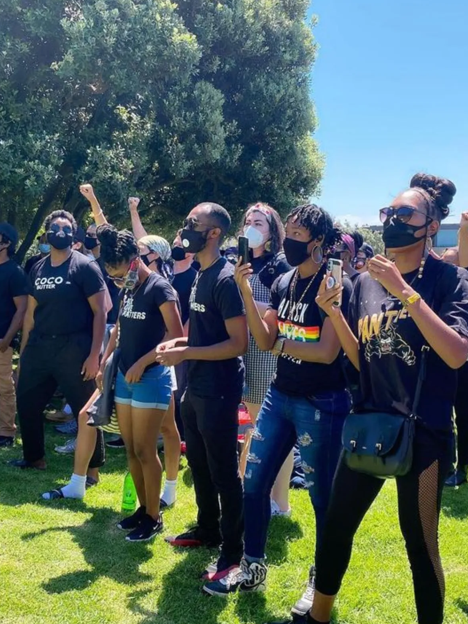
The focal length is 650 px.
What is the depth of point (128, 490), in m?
5.141
